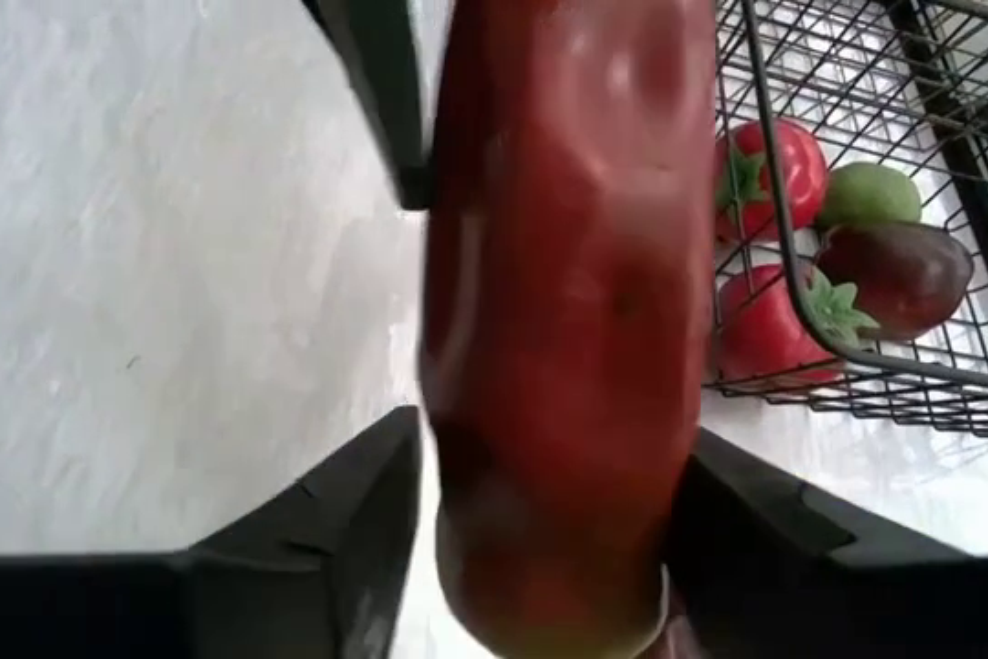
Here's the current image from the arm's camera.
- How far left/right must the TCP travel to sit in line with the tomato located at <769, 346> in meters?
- 0.134 meters to the right
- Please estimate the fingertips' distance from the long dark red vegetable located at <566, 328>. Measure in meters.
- 0.036 meters
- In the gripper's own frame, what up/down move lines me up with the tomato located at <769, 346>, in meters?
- 0.053 meters down
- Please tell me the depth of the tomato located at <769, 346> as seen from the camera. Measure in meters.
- 0.291 meters
